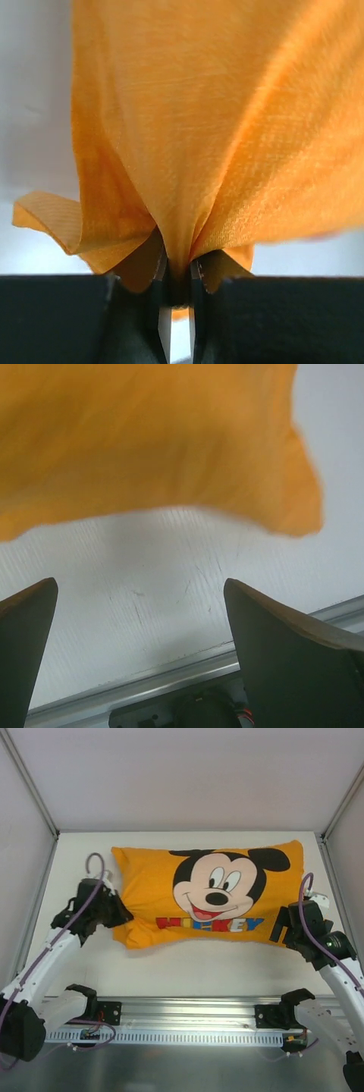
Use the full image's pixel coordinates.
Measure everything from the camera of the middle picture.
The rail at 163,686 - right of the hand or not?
Yep.

